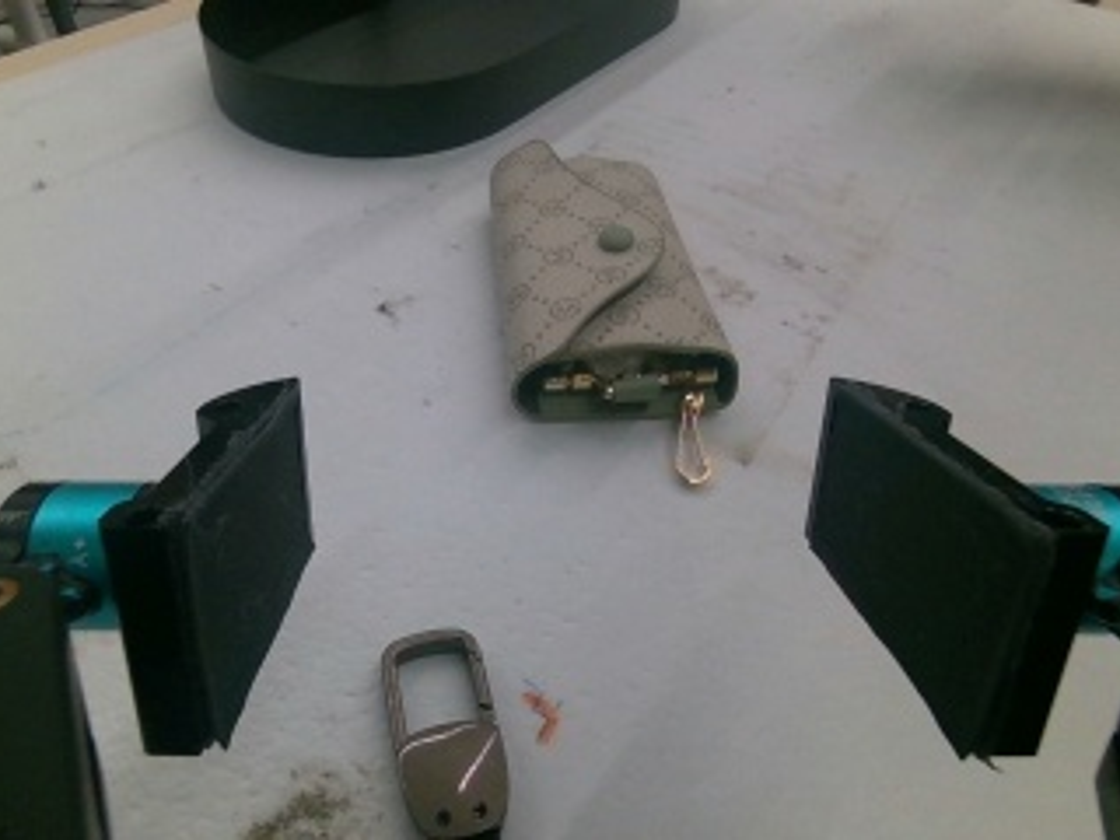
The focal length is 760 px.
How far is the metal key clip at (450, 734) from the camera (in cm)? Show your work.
Actual size ≈ 2.1 cm
Opposite edges: (393, 746), (496, 726)
Size in pixels = √((496 − 393)² + (746 − 726)²) = 105 px
Distance = focal length × actual size / size in pixels = 760 × 2.1 / 105 = 15.2 cm
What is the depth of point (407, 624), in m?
0.172
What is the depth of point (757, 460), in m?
0.209
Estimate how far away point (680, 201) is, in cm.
29.7
